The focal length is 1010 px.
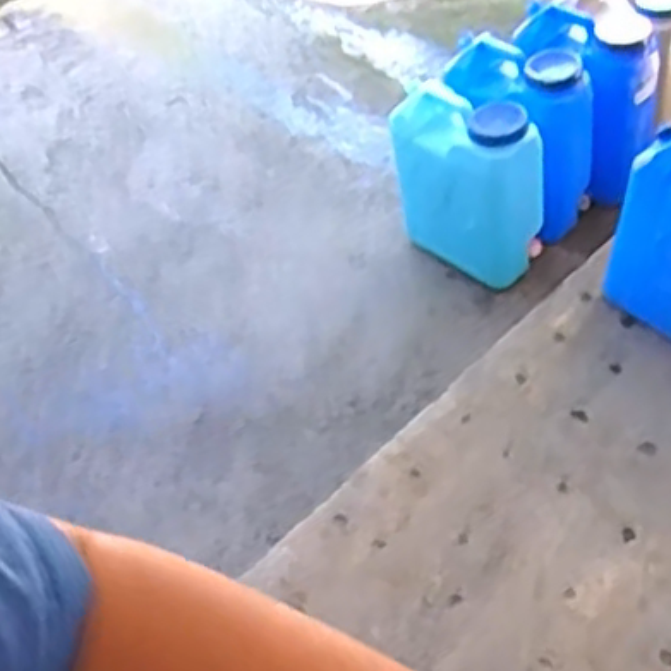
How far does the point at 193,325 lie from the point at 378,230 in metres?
0.485

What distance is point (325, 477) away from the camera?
198.0 cm

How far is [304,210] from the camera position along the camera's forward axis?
2519mm

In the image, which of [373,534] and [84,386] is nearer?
[373,534]

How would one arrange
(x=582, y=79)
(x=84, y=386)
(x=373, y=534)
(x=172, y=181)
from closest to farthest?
(x=373, y=534) → (x=582, y=79) → (x=84, y=386) → (x=172, y=181)

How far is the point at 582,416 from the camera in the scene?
1.849 m

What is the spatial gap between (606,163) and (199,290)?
991 millimetres

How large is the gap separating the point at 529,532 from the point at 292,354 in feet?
2.335

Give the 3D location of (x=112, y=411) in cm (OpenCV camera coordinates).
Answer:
(-47.6, 16.2, 216.9)

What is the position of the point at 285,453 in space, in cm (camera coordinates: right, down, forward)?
(-10.0, 24.0, 204.0)

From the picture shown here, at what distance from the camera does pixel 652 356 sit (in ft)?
6.307

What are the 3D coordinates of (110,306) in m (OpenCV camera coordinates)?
(-0.529, -0.068, 2.405)

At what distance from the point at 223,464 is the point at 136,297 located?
0.544 meters

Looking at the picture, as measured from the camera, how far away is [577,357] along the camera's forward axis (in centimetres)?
192.2

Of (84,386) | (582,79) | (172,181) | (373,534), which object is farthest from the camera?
(172,181)

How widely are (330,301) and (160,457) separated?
1.695 feet

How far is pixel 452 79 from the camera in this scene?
2.169m

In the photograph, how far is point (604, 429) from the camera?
1.833 metres

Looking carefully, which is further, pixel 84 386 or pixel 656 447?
pixel 84 386

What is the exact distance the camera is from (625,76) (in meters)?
2.165

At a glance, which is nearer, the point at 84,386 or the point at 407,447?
the point at 407,447

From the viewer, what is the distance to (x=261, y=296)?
230.3 centimetres

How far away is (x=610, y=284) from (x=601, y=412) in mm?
289
